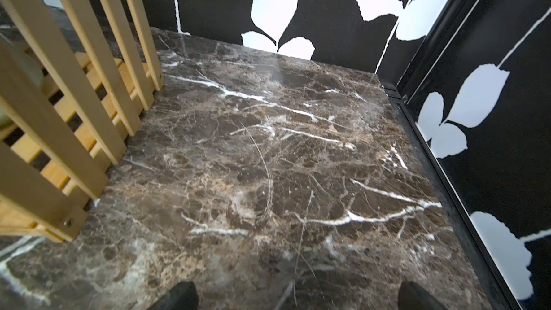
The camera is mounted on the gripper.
In the end effector's frame, where vertically is the bamboo shelf rack at [50, 215] compared with the gripper's line of pointing? (in inches) Positive means up.
0.1

how far ahead along the gripper direction is the bamboo shelf rack at [50, 215]
(in inches)
1.8

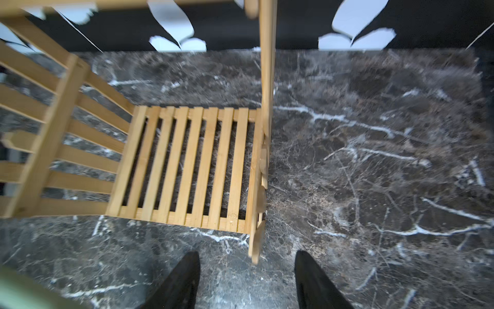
how far ahead along the gripper direction is the bamboo shelf rack at [47, 147]
(in inches)
5.5

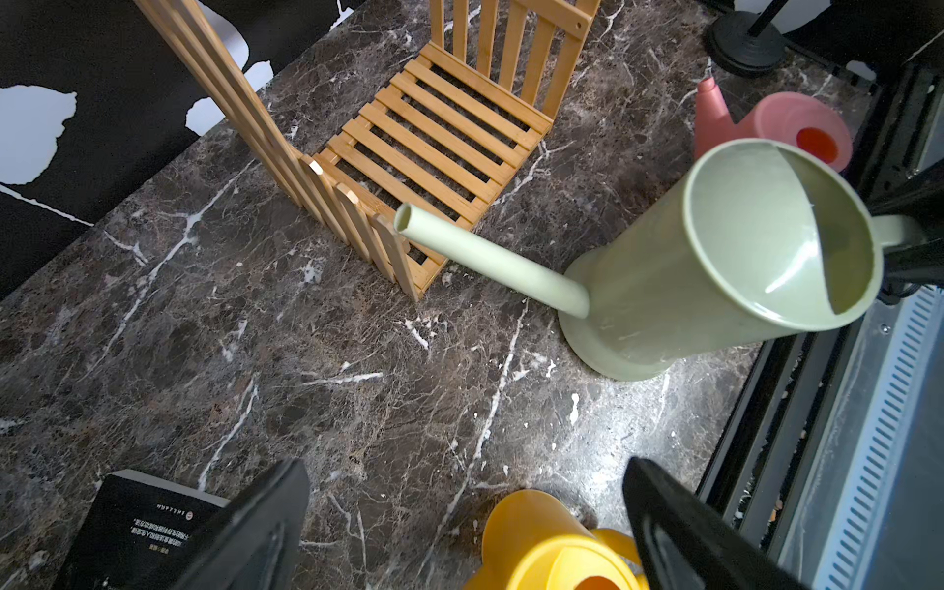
how far ahead along the gripper direction is the black book at [145, 515]
(in inches)
4.6

